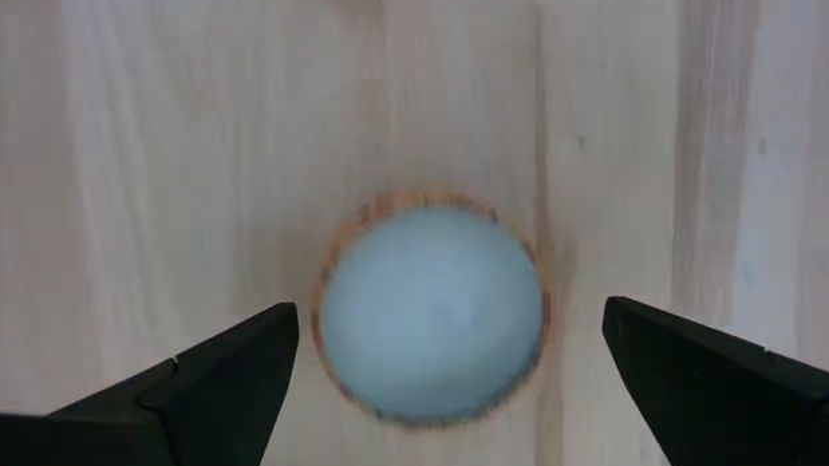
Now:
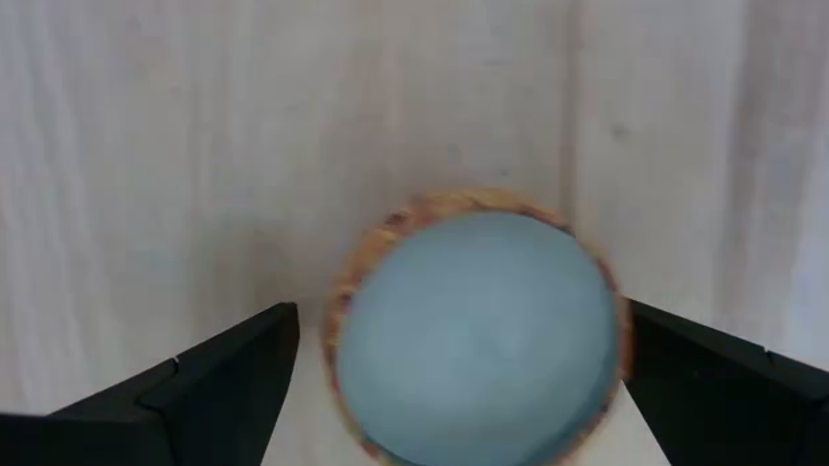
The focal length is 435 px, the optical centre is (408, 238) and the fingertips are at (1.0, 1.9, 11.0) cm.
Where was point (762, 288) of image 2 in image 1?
[710, 268]
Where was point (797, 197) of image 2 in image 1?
[733, 192]
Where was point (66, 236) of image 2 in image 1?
[135, 237]
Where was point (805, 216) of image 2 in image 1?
[741, 207]
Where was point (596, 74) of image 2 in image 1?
[561, 96]
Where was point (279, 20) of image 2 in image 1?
[303, 70]
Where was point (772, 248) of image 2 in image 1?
[715, 234]
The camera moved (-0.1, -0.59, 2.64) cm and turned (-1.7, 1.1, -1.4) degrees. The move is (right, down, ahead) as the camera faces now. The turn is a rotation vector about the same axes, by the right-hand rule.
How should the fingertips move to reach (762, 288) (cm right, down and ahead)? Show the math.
Same point in image 1: (710, 268)
Lens distortion: small
With the camera's turn undone = (710, 268) rotated by (1.7, -1.1, 1.4) degrees = (697, 262)
Disparity in x = 697 − 762 = -65 px
Pixels from centre = 697 − 408 = 289 px
Depth = (focal length × move right − pixels from centre × move ahead) ÷ disparity = (435 × (-0.1) − 289 × 2.64) ÷ (-65) = (-43.5 − 762.96) ÷ (-65) = -806.46 ÷ (-65) = 12.4 cm
Right of the camera ≈ 10.3 cm
Down from the camera ≈ 1.4 cm
From the fingertips = (right, down, depth) − fingertips = (10.3, 1.4, 12.4) − (1.0, 1.9, 11.0) = (9.3, -0.5, 1.4) cm
Between the fingers? no
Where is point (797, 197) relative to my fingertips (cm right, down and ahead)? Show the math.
Same point in image 1: (733, 192)
Lens distortion: small
With the camera's turn undone = (733, 192) rotated by (1.7, -1.1, 1.4) degrees = (722, 187)
Disparity in x = 722 − 797 = -75 px
Pixels from centre = 722 − 408 = 314 px
Depth = (focal length × move right − pixels from centre × move ahead) ÷ disparity = (435 × (-0.1) − 314 × 2.64) ÷ (-75) = (-43.5 − 828.96) ÷ (-75) = -872.46 ÷ (-75) = 11.6 cm
Right of the camera = (x − centre x) × depth ÷ focal length = (797 − 408) × 11.6 ÷ 435 = 10.4 cm
Down from the camera = (y − centre y) × depth ÷ focal length = (197 − 238) × 11.6 ÷ 435 = -1.1 cm
From the fingertips = (right, down, depth) − fingertips = (10.4, -1.1, 11.6) − (1.0, 1.9, 11.0) = (9.4, -3.0, 0.6) cm
Between the fingers? no
